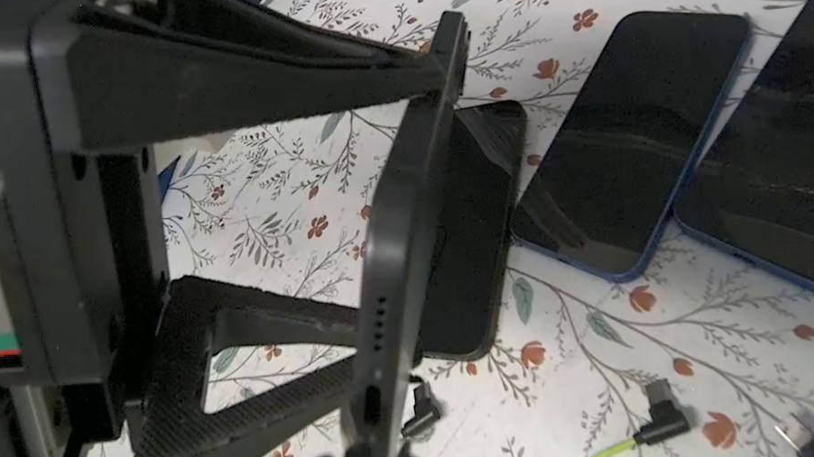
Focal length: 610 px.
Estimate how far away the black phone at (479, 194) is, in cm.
34.4
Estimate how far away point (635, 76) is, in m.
0.325
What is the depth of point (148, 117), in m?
0.104
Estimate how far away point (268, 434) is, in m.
0.149
